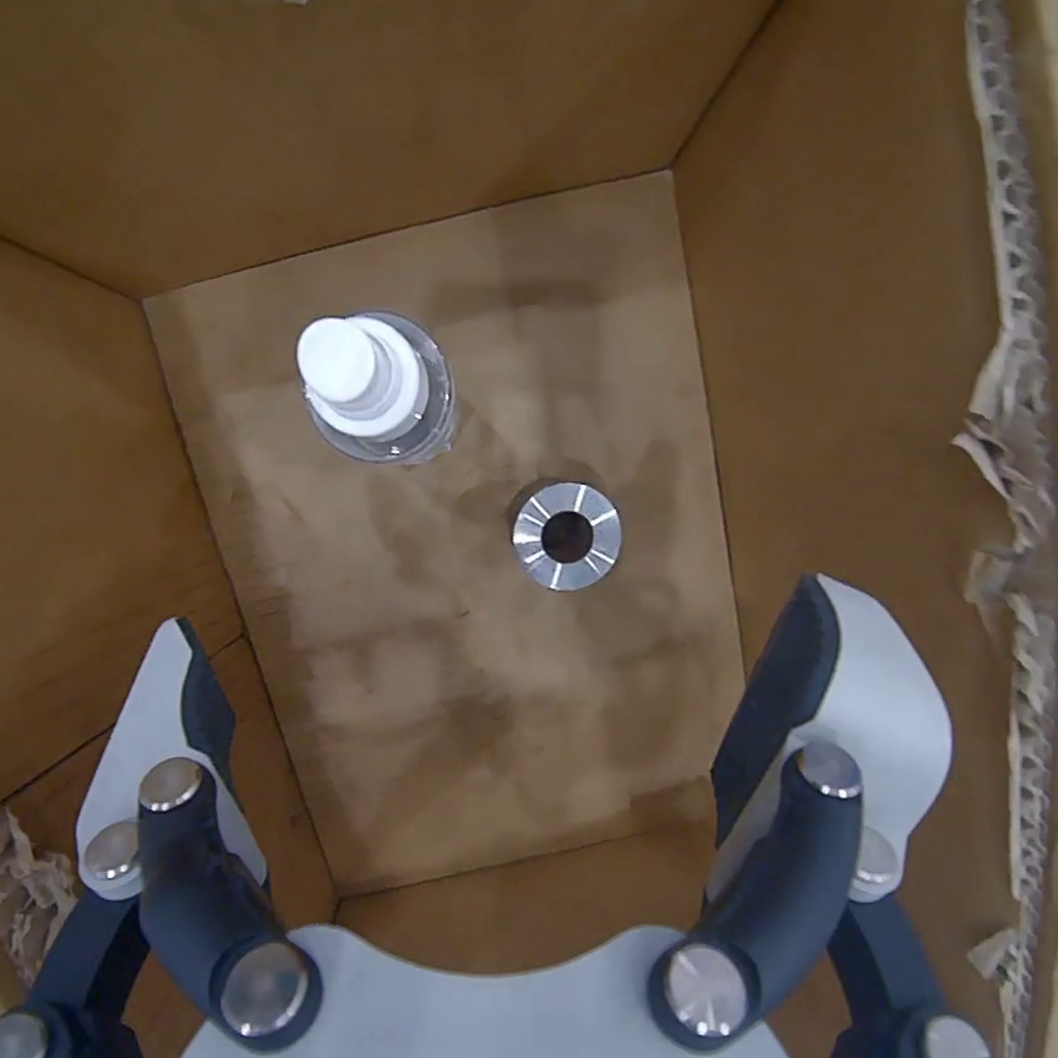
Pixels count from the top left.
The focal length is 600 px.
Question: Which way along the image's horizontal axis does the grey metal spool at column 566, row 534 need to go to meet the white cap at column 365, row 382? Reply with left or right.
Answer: left

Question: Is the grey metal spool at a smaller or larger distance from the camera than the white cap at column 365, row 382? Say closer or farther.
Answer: farther

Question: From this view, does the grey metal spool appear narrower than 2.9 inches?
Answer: Yes

